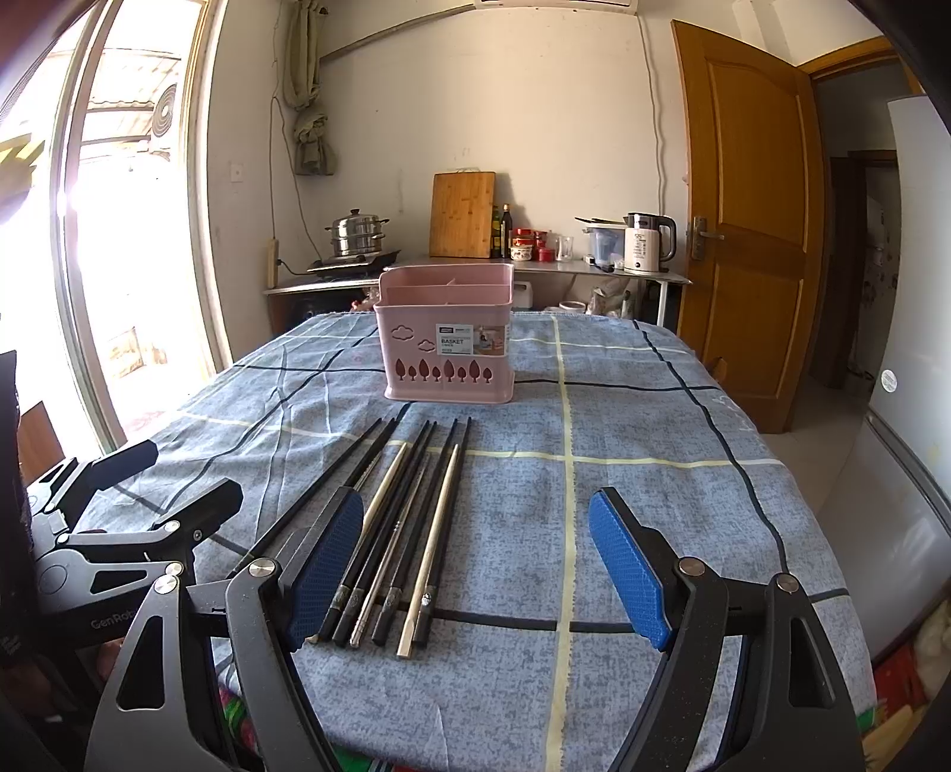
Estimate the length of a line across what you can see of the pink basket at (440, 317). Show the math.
Real size ≈ 14.0 cm
Edge pixels: (379, 334), (508, 333)
Size in pixels = √((508 - 379)² + (334 - 333)²) = 129 px
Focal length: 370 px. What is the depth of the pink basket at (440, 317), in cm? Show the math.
Distance from the camera = focal length · real size / size in pixels = 370 · 14.0 / 129 = 40.2 cm
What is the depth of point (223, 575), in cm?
18.7
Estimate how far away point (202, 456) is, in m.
0.306
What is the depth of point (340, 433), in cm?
34.6
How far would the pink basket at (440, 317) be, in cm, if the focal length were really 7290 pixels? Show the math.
Distance from the camera = focal length · real size / size in pixels = 7290 · 14.0 / 129 = 791.2 cm
